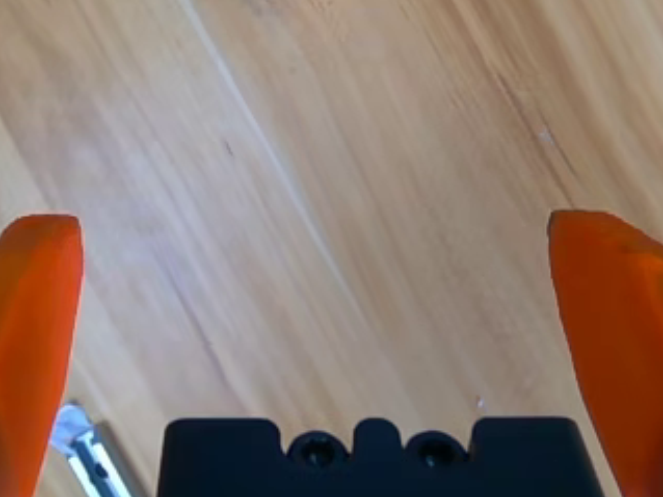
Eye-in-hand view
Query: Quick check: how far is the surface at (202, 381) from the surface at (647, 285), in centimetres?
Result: Just about 24.5 cm.
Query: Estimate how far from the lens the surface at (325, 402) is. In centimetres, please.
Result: 33.9 cm from the camera.
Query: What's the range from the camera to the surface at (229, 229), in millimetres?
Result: 332 mm, roughly.
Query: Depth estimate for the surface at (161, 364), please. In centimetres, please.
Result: I'd say 33.5 cm.
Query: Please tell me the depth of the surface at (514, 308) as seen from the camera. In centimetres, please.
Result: 33.9 cm, roughly.
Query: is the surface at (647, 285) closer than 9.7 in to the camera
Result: Yes.
